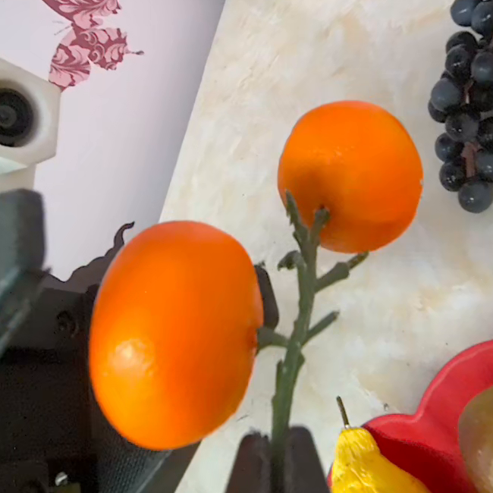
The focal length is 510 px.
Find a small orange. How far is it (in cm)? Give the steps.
Position in the image: (350, 167)
Opposite edges: (303, 115), (401, 232)
Size in pixels = √((401 − 303)² + (232 − 115)²) = 153 px
Physical size ≈ 4.3 cm
Depth = focal length × physical size ÷ size in pixels = 510 × 4.3 ÷ 153 = 14.3 cm
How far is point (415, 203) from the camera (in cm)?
15.2
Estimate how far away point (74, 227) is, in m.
0.687
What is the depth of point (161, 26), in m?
0.771
